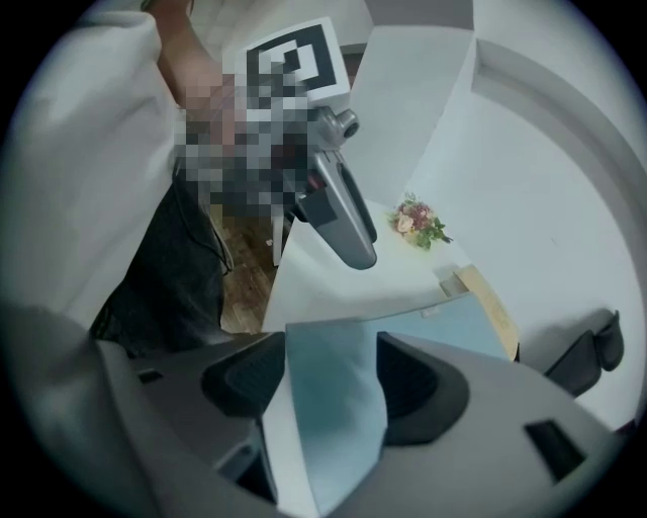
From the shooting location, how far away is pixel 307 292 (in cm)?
20.2

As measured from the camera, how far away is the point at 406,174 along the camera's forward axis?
0.459 meters

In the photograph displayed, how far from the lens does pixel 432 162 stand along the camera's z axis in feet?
1.507

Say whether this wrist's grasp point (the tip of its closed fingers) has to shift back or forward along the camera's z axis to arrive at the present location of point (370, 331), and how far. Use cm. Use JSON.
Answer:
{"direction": "forward", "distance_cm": 2.3}

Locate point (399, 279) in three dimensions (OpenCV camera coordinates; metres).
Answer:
(0.135, 0.044, 0.269)

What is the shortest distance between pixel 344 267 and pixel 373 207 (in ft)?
0.977

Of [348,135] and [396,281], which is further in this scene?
[396,281]

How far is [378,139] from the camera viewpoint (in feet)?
1.563

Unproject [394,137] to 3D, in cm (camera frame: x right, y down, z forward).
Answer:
(23.6, -42.4, 43.2)

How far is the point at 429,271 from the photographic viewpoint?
313 millimetres

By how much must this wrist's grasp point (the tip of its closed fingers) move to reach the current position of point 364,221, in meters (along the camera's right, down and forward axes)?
(0.050, -0.095, 0.069)

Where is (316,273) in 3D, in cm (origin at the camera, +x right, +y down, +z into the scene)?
(-1.7, 2.6, 23.0)

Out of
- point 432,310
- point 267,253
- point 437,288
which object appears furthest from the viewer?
point 267,253

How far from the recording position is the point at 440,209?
21.72 inches

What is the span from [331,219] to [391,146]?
55.1 cm

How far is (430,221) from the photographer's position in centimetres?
33.6

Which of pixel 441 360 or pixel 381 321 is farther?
pixel 381 321

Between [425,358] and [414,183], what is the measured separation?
24.76 inches

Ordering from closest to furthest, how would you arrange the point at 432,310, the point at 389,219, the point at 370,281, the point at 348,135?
the point at 348,135 < the point at 432,310 < the point at 370,281 < the point at 389,219

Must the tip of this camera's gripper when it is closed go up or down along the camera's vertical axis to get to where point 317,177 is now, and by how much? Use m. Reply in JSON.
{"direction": "up", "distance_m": 0.111}

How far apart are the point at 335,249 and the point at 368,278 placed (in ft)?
0.485

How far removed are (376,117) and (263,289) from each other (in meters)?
1.082

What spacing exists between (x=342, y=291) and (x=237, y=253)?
1.095 meters

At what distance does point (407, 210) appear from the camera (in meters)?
0.381

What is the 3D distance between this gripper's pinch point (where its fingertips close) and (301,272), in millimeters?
124

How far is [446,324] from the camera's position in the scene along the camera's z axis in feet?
0.488

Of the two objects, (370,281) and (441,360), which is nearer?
(441,360)
